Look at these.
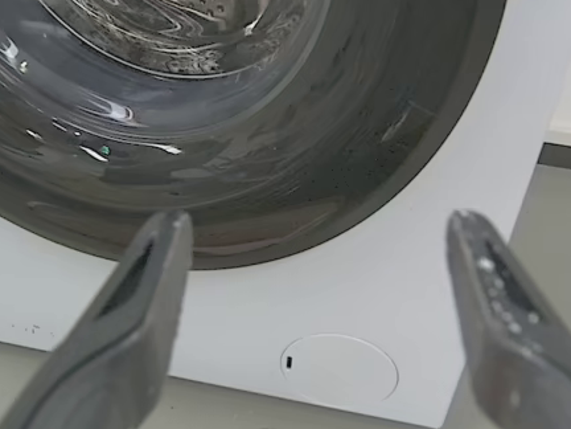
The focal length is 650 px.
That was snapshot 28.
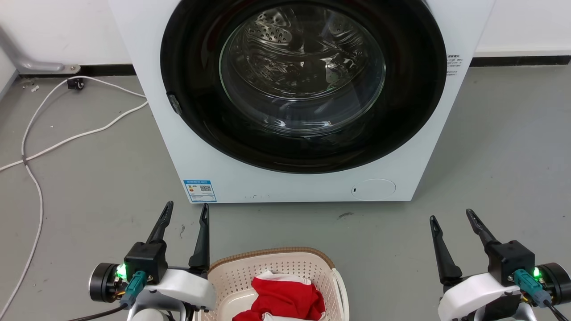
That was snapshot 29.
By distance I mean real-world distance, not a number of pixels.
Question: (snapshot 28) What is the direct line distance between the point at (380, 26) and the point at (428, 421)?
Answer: around 433 millimetres

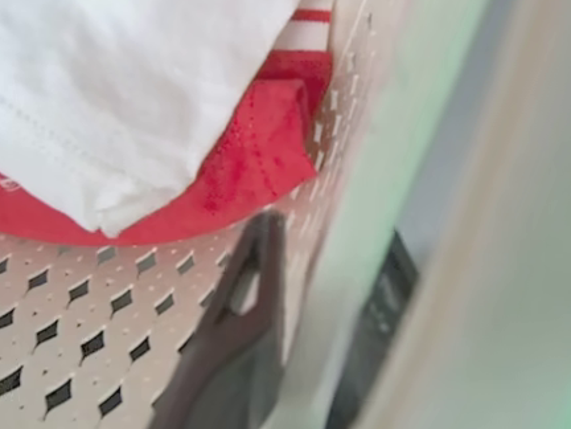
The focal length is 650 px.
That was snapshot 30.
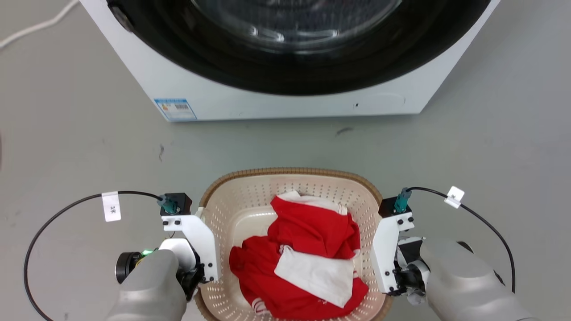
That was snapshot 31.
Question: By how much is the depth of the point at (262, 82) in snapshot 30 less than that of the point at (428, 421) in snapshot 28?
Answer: 414 millimetres

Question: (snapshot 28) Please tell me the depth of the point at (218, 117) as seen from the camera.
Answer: around 474 millimetres

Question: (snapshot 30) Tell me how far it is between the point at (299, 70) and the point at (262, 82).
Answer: around 17 millimetres

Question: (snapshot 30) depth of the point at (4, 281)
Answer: around 244 millimetres

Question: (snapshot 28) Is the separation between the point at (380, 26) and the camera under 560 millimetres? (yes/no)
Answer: yes

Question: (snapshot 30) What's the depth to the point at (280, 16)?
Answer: around 228 millimetres

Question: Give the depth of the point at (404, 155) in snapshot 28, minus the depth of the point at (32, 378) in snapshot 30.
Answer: 185 millimetres

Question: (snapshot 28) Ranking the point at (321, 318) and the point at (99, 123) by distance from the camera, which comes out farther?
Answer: the point at (321, 318)

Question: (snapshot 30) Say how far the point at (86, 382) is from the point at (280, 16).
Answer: around 141 millimetres

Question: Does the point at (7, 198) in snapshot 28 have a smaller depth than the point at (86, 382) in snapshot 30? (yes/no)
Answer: no

